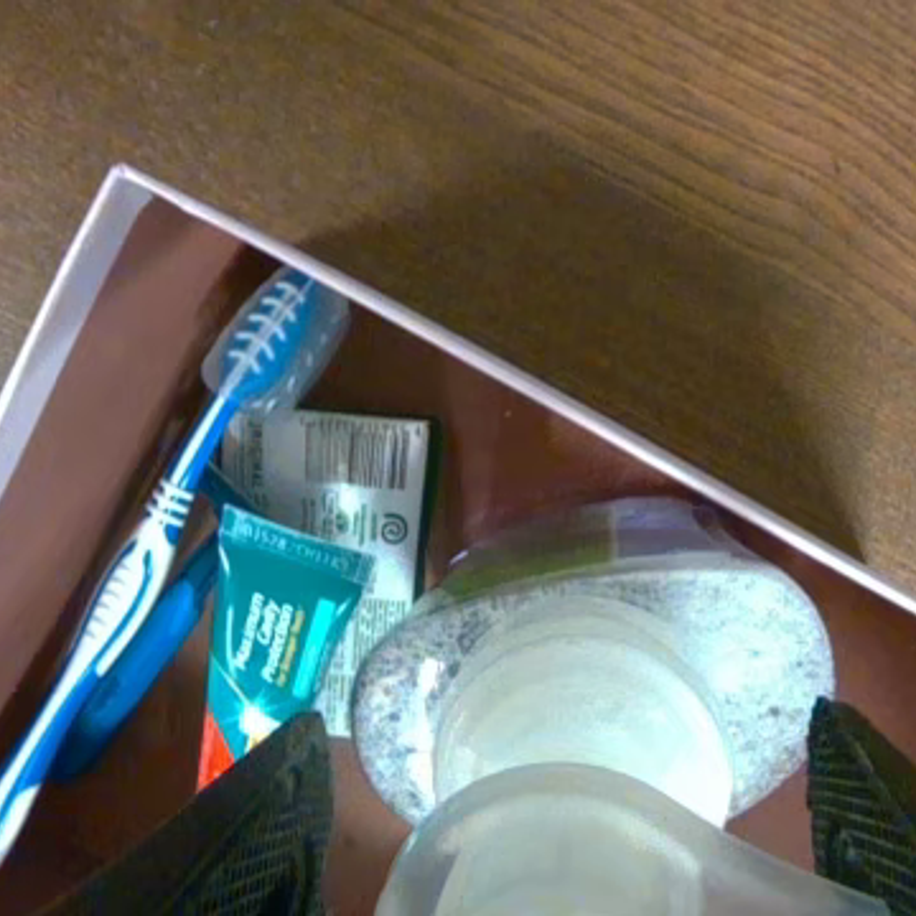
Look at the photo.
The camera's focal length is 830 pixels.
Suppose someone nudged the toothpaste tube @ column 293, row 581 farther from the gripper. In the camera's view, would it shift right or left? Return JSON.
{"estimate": "left"}
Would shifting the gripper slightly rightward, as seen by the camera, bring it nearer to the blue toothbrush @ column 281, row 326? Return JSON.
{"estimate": "no"}
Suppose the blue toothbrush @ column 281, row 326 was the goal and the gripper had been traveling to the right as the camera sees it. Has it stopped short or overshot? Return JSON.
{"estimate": "overshot"}
